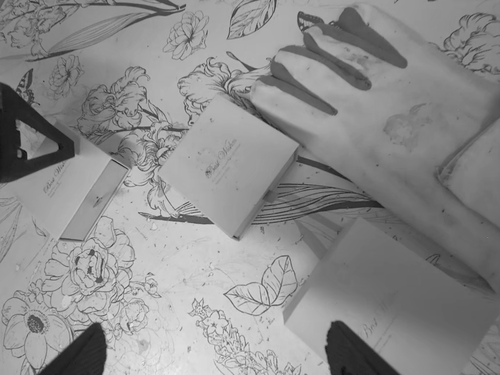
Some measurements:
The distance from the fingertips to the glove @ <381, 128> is 0.214 meters.
